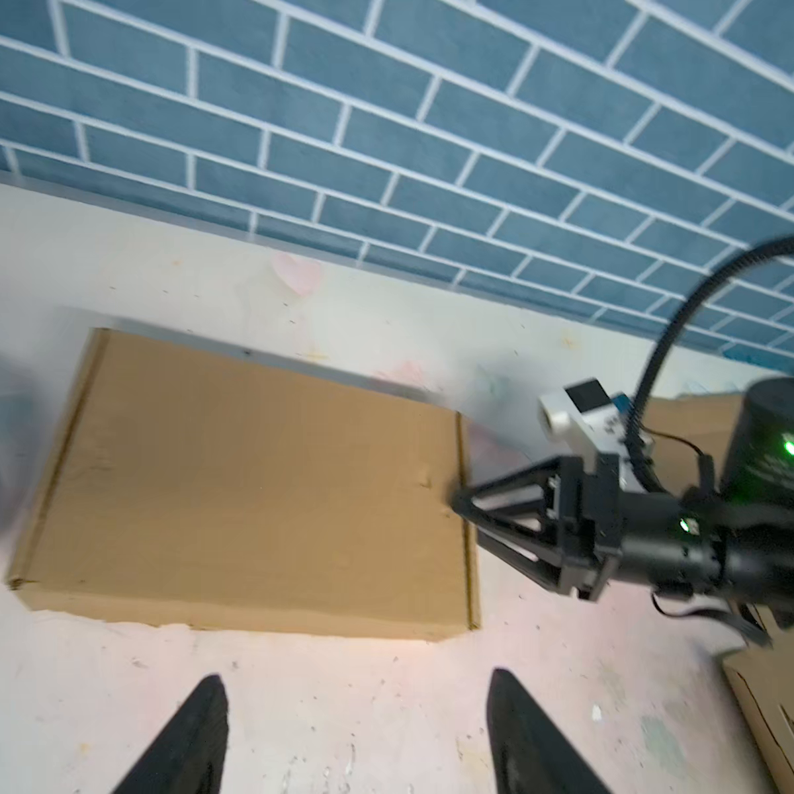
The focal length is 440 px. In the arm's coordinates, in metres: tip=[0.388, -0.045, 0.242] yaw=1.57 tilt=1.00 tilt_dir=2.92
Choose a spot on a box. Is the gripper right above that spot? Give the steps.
Box: at (245, 489)
Going straight down, the gripper lands at: (231, 693)
Offset right in the image ≈ -0.011 m, ignoring height (the point only appears right of the landing spot because of the viewpoint)
Offset up in the image ≈ 0.108 m
Image right, in the arm's axes = (cos(yaw), sin(yaw)) = (cos(1.57), sin(1.57)) = (0.001, 1.000)
Image up, in the arm's axes = (-sin(yaw), cos(yaw)) = (-1.000, 0.001)
Move = offset right × image right + offset up × image up = -0.011 × (0.001, 1.000) + 0.108 × (-1.000, 0.001) = (-0.108, -0.011) m
New position = tip + move = (0.388, -0.045) + (-0.108, -0.011) = (0.280, -0.056) m
Distance to move = √((-0.108)² + (-0.011)²) = 0.109 m
Lined up (within 0.02 m)? 0.109 ≥ 0.02, so no
